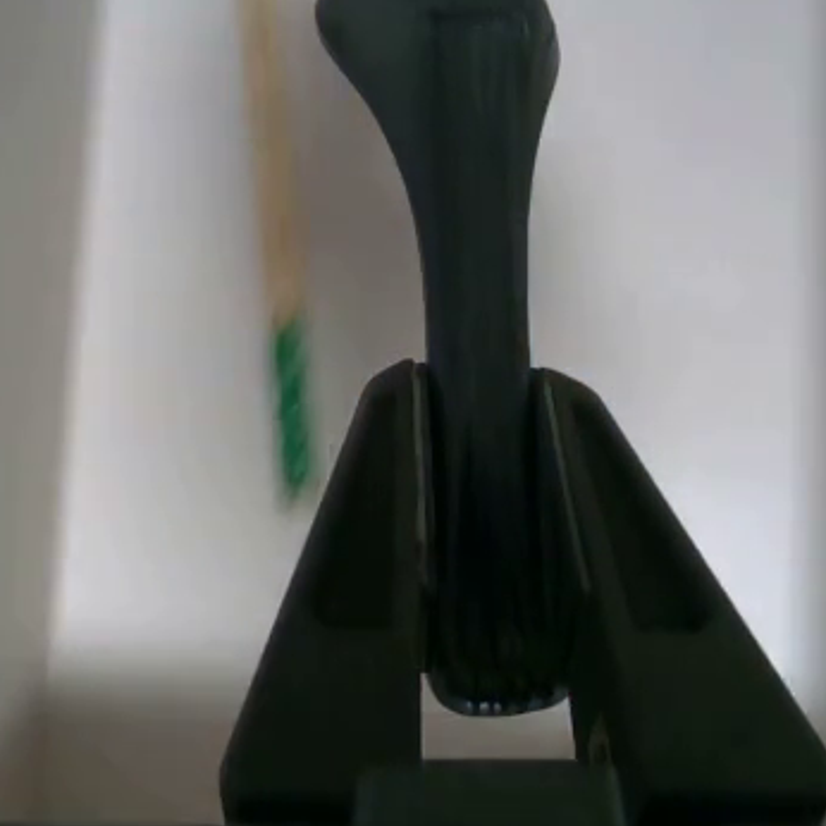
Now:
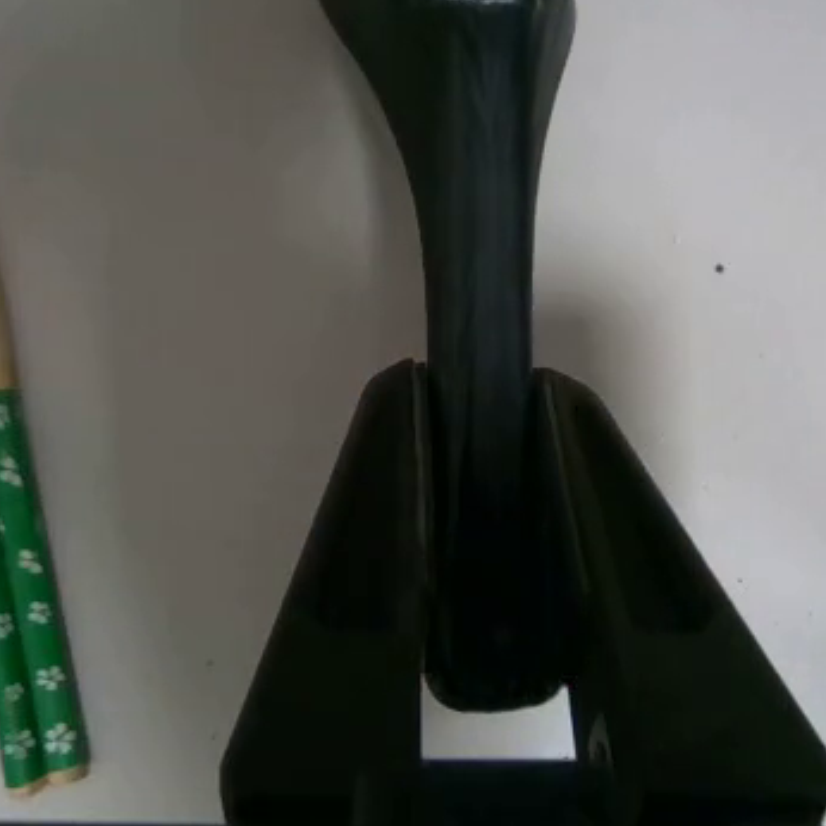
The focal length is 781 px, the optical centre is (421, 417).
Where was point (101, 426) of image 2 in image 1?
[336, 355]
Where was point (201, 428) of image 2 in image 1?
[384, 359]
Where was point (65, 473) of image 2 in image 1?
[316, 377]
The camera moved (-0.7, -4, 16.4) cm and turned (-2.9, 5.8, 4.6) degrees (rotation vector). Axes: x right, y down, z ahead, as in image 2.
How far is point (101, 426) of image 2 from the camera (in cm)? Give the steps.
In image 1: (336, 355)
Lens distortion: small
Corrected for the turn = (336, 355) rotated by (2.9, -5.8, -4.6) degrees = (248, 324)
Disparity in x = 248 - 101 = 147 px
Pixels from centre = 248 - 421 = -173 px
Depth = (focal length * move right - pixels from centre * move ahead) / disparity = (781 * (-0.7) - (-173) * 16.4) / 147 = (-546.7 - (-2837.2)) / 147 = 2290.5 / 147 = 15.6 cm
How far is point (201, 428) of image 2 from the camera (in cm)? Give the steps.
In image 1: (384, 359)
Lens distortion: small
Corrected for the turn = (384, 359) rotated by (2.9, -5.8, -4.6) degrees = (298, 325)
Disparity in y = 325 - 428 = -103 px
Pixels from centre = 325 - 417 = -92 px
Depth = (focal length * move down - pixels from centre * move ahead) / disparity = (781 * (-4) - (-92) * 16.4) / (-103) = (-3124 - (-1508.8)) / (-103) = -1615.2 / (-103) = 15.7 cm
